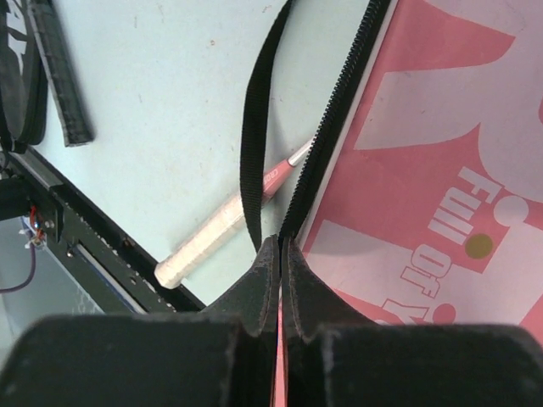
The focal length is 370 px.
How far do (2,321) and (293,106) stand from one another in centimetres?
96.5

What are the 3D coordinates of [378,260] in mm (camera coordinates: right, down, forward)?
(47, 25, 158)

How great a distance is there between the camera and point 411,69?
13.8cm

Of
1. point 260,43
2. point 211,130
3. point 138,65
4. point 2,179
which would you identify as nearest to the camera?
point 260,43

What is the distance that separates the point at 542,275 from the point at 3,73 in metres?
0.670

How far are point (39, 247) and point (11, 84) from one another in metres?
0.265

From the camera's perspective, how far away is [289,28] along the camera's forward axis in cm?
24.9

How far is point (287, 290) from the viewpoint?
91mm

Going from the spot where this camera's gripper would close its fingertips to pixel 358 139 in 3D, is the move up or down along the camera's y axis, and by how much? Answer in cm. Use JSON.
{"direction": "up", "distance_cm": 4.2}

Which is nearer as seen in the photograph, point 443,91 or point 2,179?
point 443,91

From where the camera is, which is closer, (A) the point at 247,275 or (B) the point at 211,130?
(A) the point at 247,275

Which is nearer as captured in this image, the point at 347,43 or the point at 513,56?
the point at 513,56

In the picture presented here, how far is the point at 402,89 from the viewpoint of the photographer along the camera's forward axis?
0.459 feet

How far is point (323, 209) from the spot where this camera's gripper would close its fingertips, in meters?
0.023

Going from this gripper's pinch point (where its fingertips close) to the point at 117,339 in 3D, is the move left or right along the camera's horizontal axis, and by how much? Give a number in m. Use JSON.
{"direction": "left", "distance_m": 0.018}

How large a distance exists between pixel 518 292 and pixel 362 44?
128 mm

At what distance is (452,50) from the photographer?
0.137 m

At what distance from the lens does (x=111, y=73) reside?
1.285 feet

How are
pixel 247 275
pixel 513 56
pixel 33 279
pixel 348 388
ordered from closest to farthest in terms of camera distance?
1. pixel 348 388
2. pixel 247 275
3. pixel 513 56
4. pixel 33 279

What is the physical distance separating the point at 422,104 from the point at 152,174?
309 mm

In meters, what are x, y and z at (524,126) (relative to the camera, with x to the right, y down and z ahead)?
(0.103, -0.031, 0.144)

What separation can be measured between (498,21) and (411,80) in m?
0.039

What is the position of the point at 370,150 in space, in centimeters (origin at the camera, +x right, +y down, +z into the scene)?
(4.0, -2.1, 14.6)

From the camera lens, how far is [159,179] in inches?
15.13

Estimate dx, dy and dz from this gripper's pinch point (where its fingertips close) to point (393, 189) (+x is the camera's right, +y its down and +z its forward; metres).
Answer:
(0.047, -0.023, 0.001)

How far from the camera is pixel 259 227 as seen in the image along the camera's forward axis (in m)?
0.291

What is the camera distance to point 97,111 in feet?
1.400
